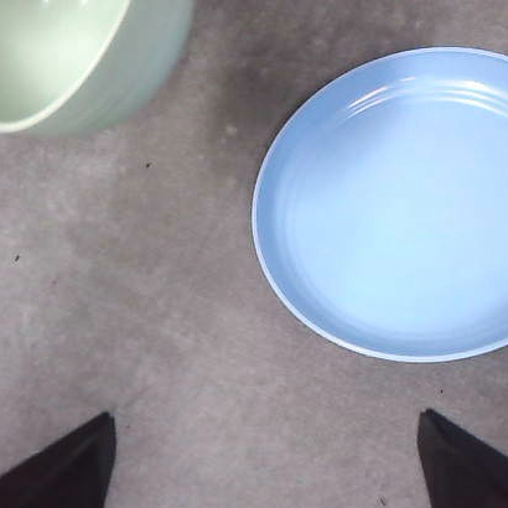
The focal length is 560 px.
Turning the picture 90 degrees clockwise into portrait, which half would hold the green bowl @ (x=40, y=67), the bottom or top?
top

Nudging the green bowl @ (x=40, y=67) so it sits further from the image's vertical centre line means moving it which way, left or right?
left

